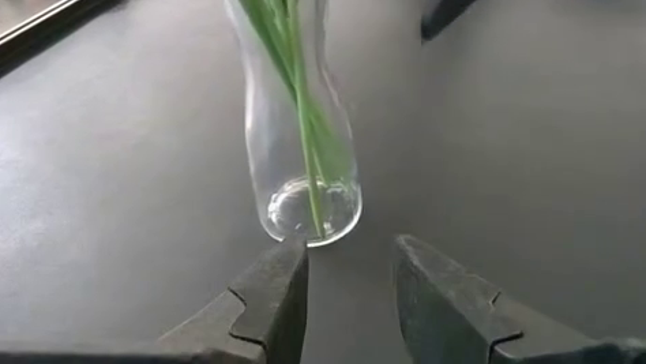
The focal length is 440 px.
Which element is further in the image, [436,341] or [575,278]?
[575,278]

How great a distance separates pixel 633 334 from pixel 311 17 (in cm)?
18.7

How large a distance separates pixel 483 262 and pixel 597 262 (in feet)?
0.177

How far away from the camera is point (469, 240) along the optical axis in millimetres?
230

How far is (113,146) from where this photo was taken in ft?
1.032

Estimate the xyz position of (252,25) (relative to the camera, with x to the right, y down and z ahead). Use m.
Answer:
(-0.026, -0.057, 0.160)

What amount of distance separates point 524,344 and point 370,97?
11.25 inches

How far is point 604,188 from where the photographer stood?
248 millimetres

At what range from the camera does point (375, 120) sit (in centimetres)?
31.1

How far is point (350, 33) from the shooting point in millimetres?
409

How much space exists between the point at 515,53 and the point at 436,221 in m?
0.196

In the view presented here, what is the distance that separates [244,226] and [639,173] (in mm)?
228

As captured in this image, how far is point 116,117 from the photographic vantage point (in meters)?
0.342

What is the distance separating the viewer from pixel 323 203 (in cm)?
22.3

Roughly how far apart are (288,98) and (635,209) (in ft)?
0.640

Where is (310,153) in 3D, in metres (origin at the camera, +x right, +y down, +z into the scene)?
(-0.006, -0.013, 0.198)

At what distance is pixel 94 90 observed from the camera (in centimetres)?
37.6

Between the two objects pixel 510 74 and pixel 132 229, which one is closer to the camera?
pixel 132 229

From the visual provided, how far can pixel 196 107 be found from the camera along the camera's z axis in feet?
1.121

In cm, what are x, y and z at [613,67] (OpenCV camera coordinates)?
(21.9, -8.6, 33.4)

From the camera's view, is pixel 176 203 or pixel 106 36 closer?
pixel 176 203

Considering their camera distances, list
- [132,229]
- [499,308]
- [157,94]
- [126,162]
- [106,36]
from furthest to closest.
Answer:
[106,36]
[157,94]
[126,162]
[132,229]
[499,308]

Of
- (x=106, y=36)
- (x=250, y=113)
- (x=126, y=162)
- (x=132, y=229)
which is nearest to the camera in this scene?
(x=250, y=113)
